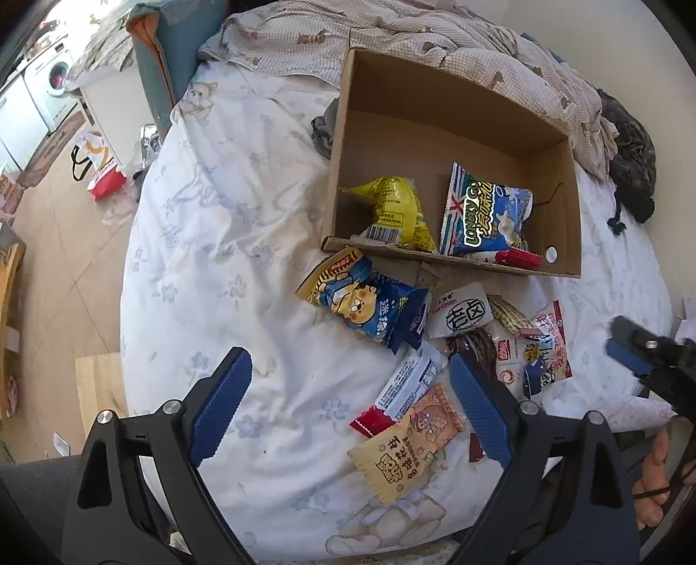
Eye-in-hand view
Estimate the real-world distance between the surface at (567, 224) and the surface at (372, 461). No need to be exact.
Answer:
Around 32 centimeters.
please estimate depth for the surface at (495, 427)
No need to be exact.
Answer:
Around 6 centimeters.
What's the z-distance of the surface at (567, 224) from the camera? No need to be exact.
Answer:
Around 24 centimeters.
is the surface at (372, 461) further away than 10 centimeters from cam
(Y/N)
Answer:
Y.
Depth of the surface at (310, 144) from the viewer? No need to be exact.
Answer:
Around 32 centimeters.
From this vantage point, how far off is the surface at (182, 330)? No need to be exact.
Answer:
Around 20 centimeters.
